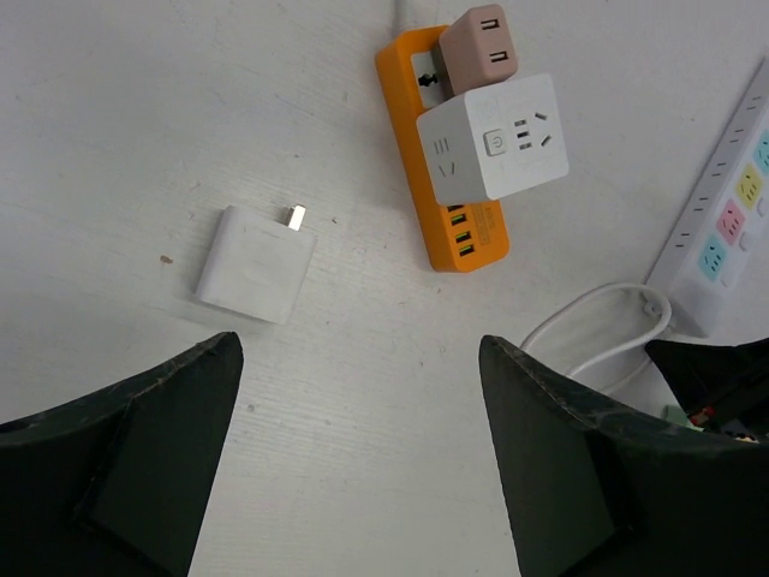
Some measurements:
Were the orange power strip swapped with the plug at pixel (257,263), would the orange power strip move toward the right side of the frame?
no
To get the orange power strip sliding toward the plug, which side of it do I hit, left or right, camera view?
right
